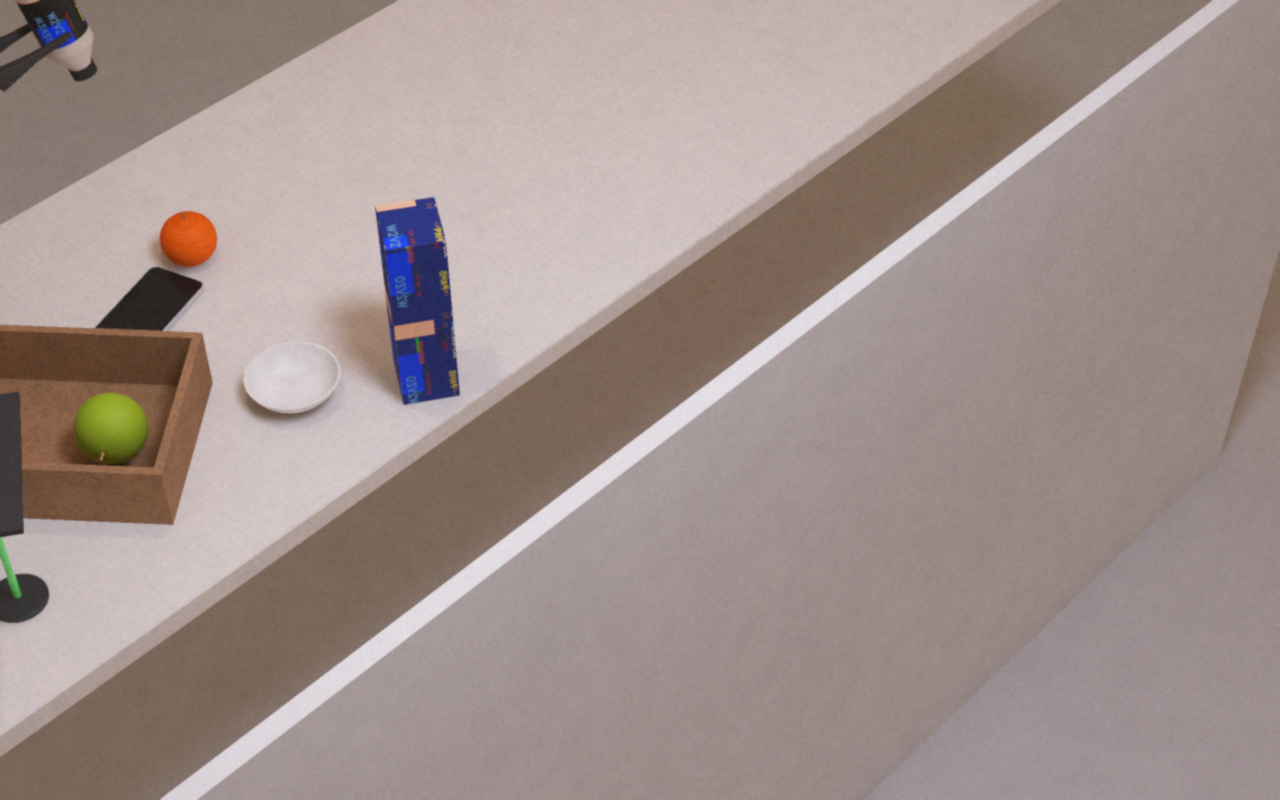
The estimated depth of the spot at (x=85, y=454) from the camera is 214 centimeters.
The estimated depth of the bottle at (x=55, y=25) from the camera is 235 centimeters.
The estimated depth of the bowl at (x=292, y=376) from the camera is 225 centimeters.
